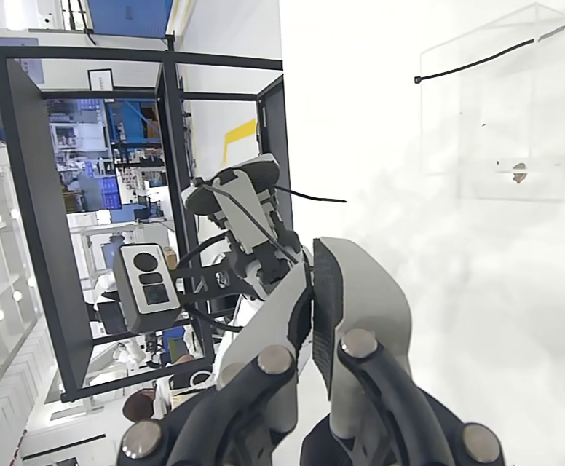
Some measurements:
I want to know how far the point at <257, 375> is from the camera. Write numbers in words.
Answer: eight centimetres
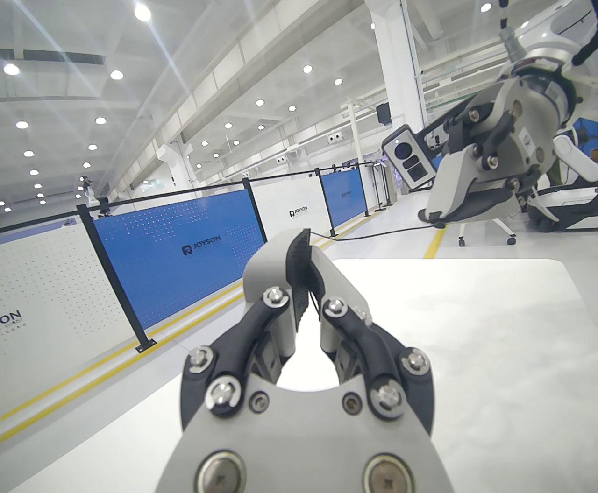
I want to know how far the point at <150, 186> is from the camera. Write numbers in words.
Answer: five hundred thirty centimetres
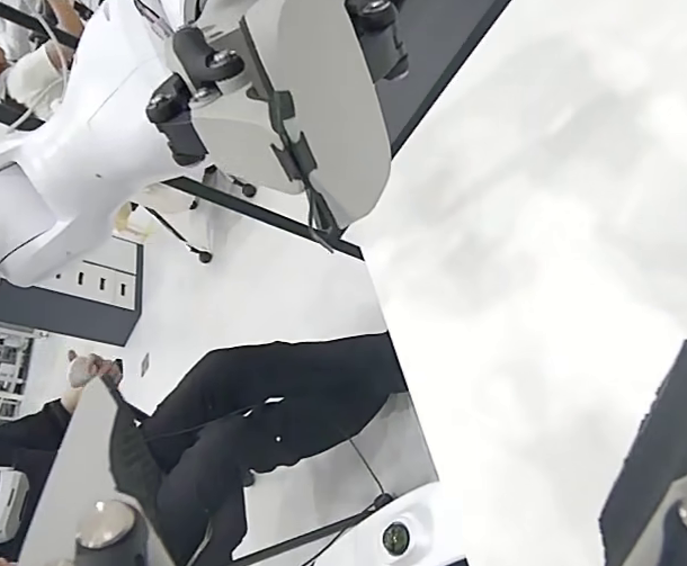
I want to know how far the point at <442, 556> is from the camera. Write numbers in words.
Answer: sixty-eight centimetres
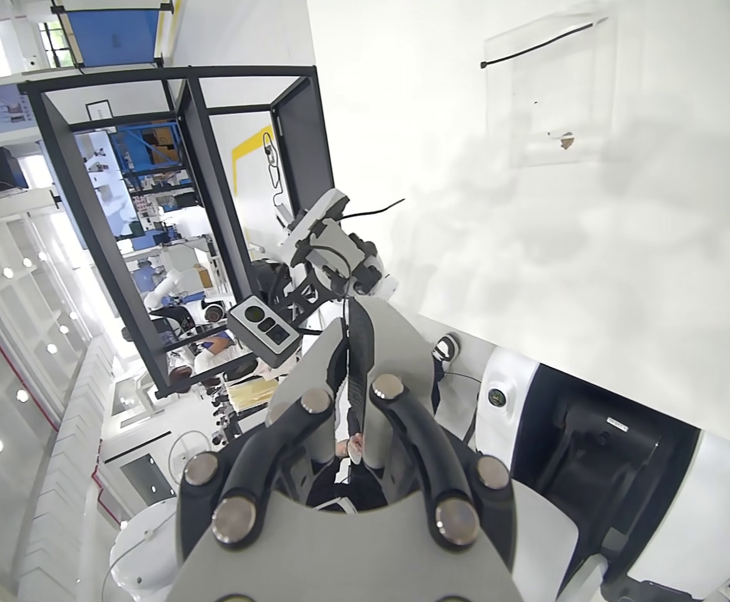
I want to know how far the point at <232, 151> is from the camera. Write numbers in words.
Answer: two hundred sixty centimetres
